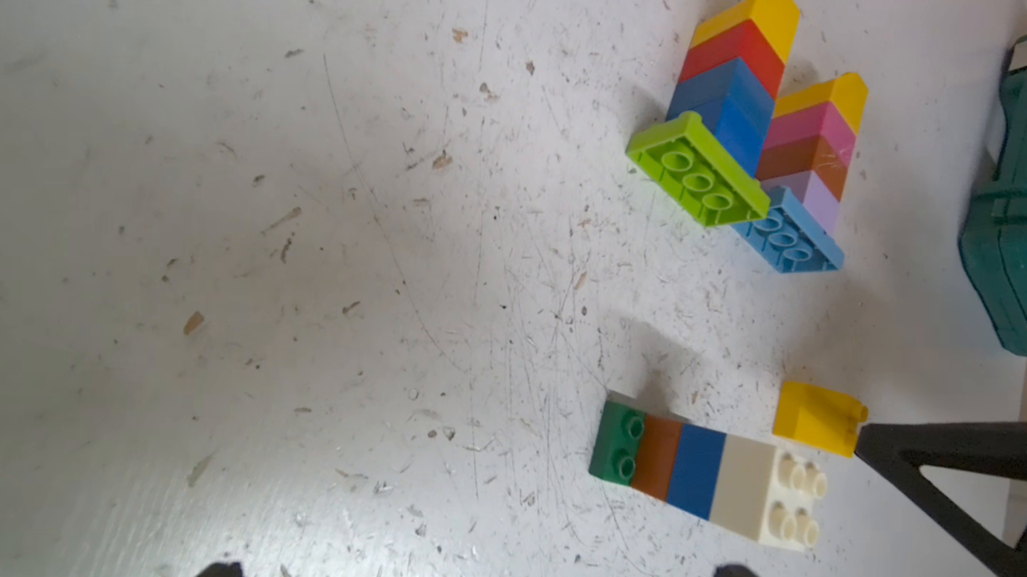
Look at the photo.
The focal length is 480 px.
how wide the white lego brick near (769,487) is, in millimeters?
I'd estimate 35 millimeters.
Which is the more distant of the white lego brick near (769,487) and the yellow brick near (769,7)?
The yellow brick.
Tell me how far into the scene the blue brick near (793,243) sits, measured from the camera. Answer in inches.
9.7 inches.
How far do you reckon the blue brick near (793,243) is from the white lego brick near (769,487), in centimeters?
I'd say 13.9 centimeters.
